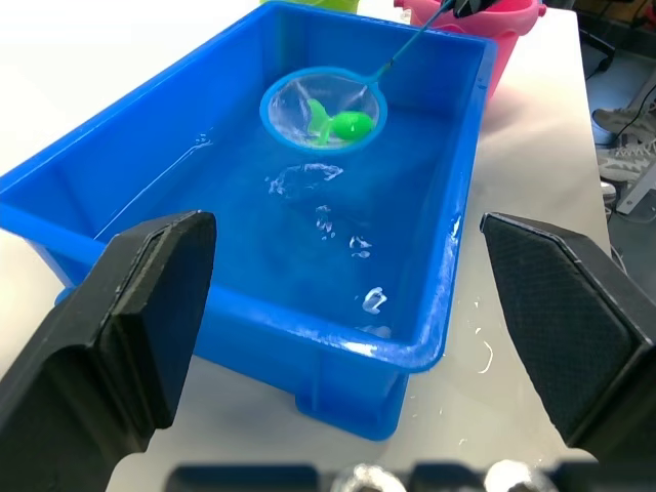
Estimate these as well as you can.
depth of the surface at (x=327, y=403)
Give it in cm. No need to be exact. Leave out the unit.
=> 17
How far is the surface at (x=337, y=345) from where the picture was taken? Give it in cm. No need to be exact. Leave out the unit.
=> 12
Estimate the depth separation of the surface at (x=299, y=17) relative to the surface at (x=442, y=271). Give it in cm. No need to be exact. Leave out the unit.
=> 17
40 centimetres: is the surface at (x=486, y=405) farther than that from the camera?
=> No
Tell me the distance between the camera and the surface at (x=24, y=177). Give it in cm. No need to be exact. Leave out the unit.
=> 17
From this vantage point, how far off is the surface at (x=375, y=428)? Give it in cm. No need to be exact. Leave out the unit.
=> 17
Distance from the surface at (x=486, y=405) to the surface at (x=24, y=177)? Give it in cm. No need to be exact. Leave out the unit.
=> 23
Q: distance between the surface at (x=337, y=345) and the surface at (x=327, y=403)? Give it in cm. No need to be exact. Leave out the unit.
=> 6
